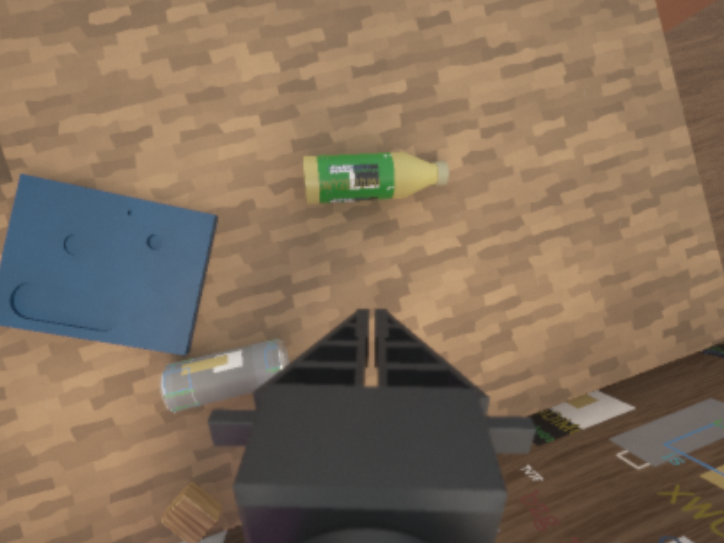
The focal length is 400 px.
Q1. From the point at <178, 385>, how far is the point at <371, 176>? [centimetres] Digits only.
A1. 31

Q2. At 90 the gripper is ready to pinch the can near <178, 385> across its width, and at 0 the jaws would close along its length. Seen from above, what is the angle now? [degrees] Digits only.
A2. 13

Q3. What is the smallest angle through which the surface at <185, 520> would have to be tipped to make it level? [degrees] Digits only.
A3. 0

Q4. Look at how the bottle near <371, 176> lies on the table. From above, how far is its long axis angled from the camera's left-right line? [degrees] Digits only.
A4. 5

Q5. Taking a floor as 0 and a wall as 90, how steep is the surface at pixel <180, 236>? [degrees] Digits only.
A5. 0

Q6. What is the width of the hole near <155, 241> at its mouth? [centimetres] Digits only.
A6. 2

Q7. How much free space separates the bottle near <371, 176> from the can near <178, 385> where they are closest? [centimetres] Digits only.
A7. 16

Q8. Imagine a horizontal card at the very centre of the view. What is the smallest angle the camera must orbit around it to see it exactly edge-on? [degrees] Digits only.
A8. 82

